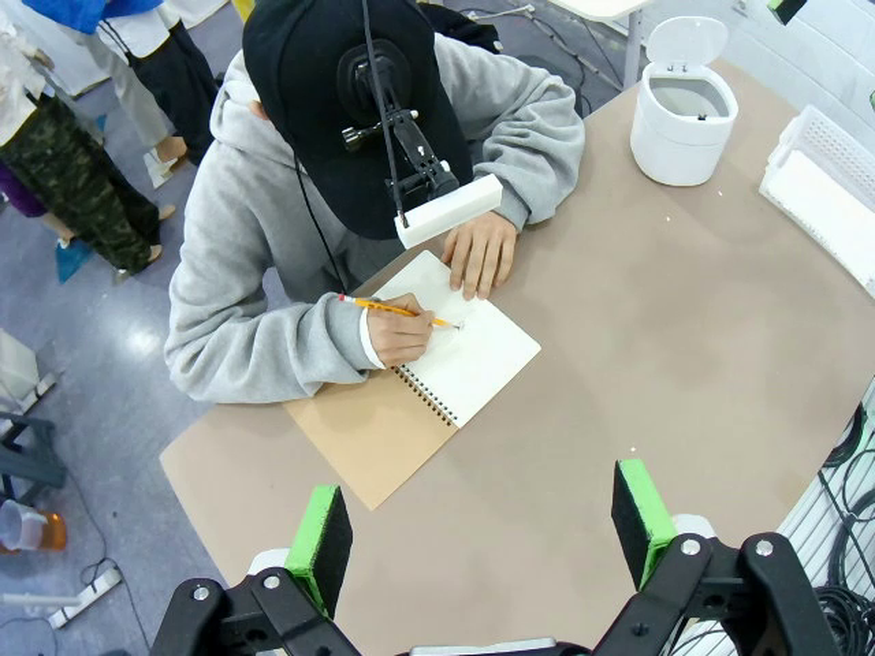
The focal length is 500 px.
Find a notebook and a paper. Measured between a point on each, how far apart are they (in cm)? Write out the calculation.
Notebook: at (378, 429), depth ≈ 57.8 cm
Paper: at (466, 365), depth ≈ 59.2 cm
Difference in the image plane ≈ 13.0 cm
Depth difference = 59.2 - 57.8 = 1.4 cm
Straight-line distance = sqrt(difference in the image plane^2 + depth difference^2) = sqrt(13.0^2 + 1.4^2) = 13.1 cm
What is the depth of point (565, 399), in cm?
56.0
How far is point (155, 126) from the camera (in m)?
1.83
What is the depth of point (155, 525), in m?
1.43
